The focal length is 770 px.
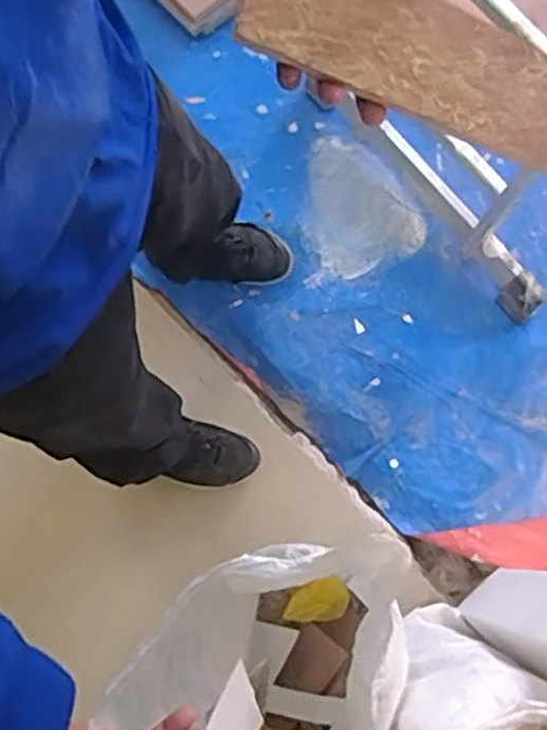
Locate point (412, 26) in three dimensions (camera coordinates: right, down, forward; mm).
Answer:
(99, -239, 538)

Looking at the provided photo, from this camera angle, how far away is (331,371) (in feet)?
4.799

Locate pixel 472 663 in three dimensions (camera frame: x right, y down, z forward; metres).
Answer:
(0.242, 0.360, 0.925)

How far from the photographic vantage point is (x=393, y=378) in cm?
143.4

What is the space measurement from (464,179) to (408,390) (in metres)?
0.449

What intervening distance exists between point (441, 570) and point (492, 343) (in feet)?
1.416

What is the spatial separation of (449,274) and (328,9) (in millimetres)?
1026

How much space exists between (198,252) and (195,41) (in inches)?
20.08

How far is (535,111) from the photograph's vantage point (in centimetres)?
58.0

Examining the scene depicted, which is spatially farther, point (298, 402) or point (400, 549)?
point (298, 402)

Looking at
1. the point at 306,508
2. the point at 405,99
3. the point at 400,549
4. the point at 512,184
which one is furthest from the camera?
the point at 306,508

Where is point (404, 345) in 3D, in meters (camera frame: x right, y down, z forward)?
(0.252, -0.038, 1.457)

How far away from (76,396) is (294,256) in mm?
865

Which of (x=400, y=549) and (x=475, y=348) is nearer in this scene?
(x=400, y=549)

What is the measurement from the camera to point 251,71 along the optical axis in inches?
64.15

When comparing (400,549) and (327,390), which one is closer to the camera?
(400,549)

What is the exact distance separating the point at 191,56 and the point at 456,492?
1.035 m

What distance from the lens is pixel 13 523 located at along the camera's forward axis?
4.488ft

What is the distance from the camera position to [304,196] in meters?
1.556

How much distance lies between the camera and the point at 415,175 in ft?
4.966

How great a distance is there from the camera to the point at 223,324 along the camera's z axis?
1543mm

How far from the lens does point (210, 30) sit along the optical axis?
63.76 inches

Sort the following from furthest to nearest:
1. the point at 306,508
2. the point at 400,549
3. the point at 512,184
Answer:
the point at 306,508 → the point at 512,184 → the point at 400,549
